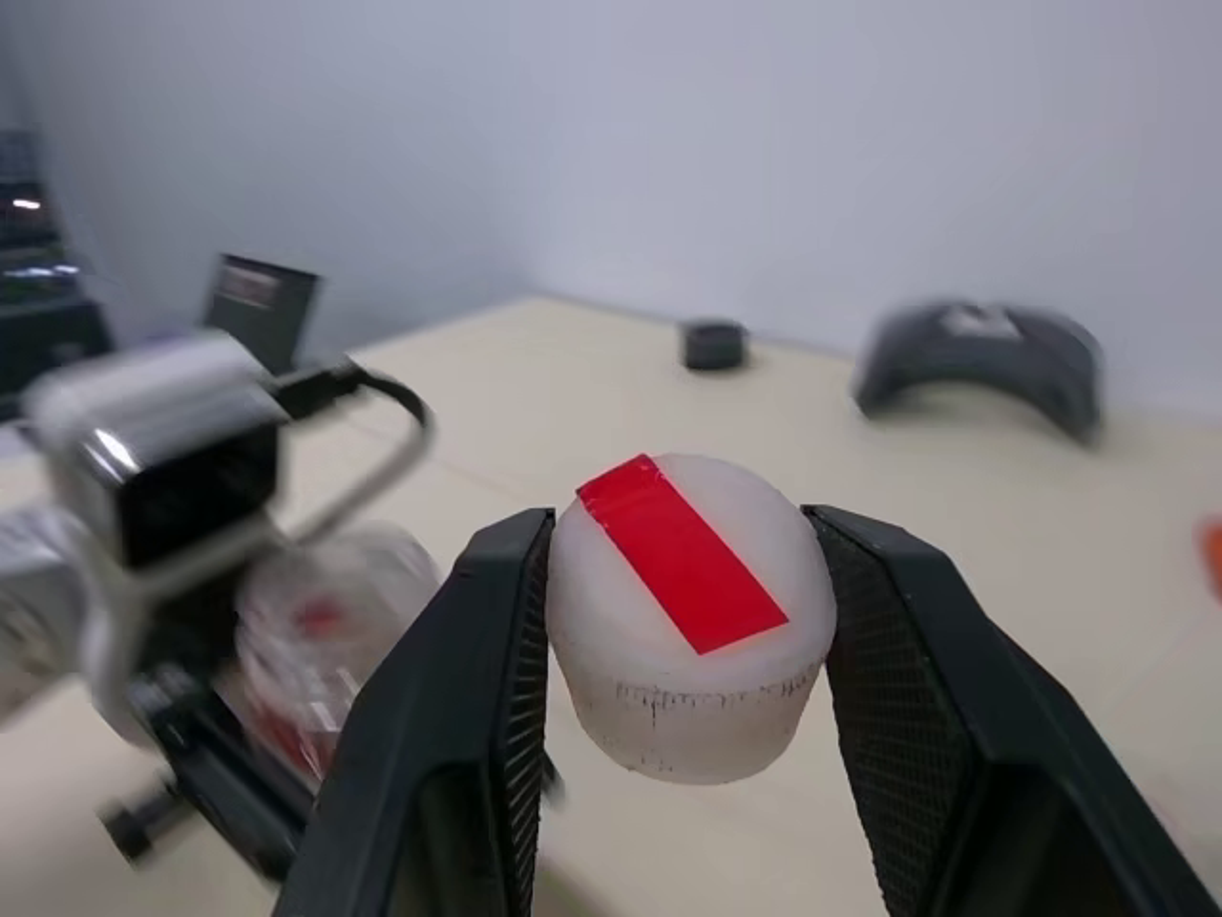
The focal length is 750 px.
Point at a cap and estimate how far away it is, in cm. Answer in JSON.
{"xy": [688, 606], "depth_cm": 8.1}
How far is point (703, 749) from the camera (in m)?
0.083
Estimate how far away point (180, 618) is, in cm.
19.2
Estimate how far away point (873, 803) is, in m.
0.077
